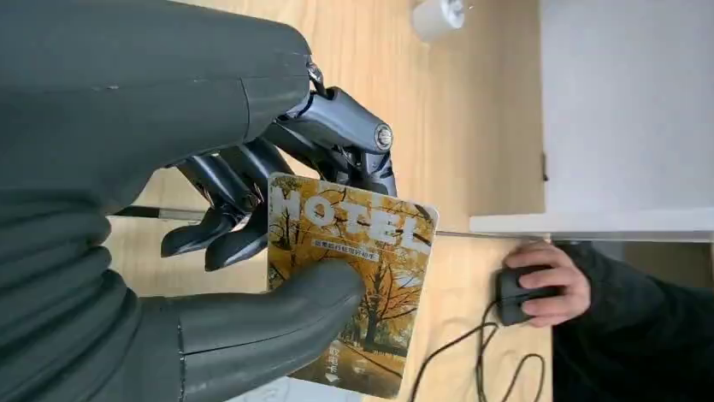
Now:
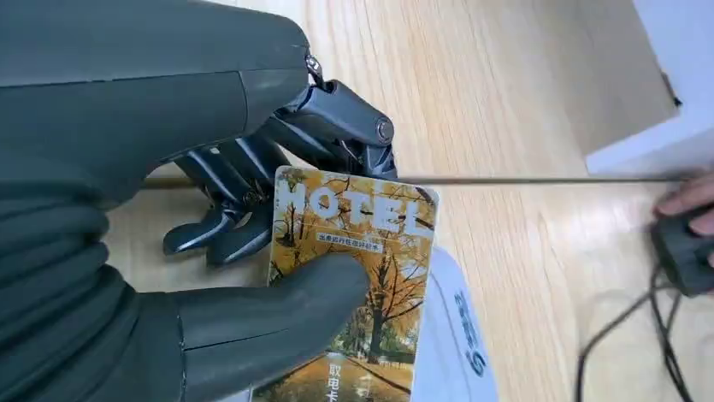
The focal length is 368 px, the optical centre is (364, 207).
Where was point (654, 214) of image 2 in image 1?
[502, 264]
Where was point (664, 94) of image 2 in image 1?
[538, 170]
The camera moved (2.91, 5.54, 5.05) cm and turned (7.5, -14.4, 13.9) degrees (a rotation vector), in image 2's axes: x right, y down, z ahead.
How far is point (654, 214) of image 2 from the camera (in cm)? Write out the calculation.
Match in image 1: (502, 264)
Lens distortion: small
Corrected for the turn = (502, 264) rotated by (-7.5, 14.4, -13.9) degrees = (645, 273)
Disparity in y = 273 - 214 = 59 px
Pixels from centre = 273 - 207 = 66 px
Depth = (focal length * move down - pixels from centre * move ahead) / disparity = (368 * 5.54 - 66 * 5.05) / 59 = (2038.72 - 333.3) / 59 = 1705.42 / 59 = 28.9 cm
